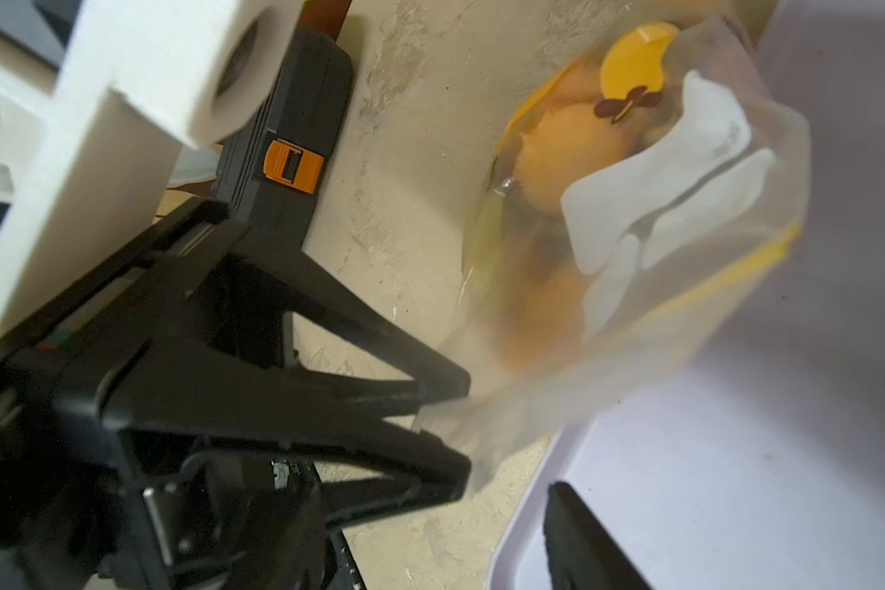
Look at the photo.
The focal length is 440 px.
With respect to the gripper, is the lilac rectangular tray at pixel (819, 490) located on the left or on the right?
Confirmed: right.
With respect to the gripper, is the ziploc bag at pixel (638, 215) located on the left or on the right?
Confirmed: right.
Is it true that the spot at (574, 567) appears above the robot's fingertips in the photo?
No.
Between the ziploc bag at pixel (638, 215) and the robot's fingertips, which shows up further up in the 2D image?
The ziploc bag at pixel (638, 215) is further up in the 2D image.
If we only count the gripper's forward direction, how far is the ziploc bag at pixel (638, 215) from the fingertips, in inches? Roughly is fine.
Looks like 2 inches.
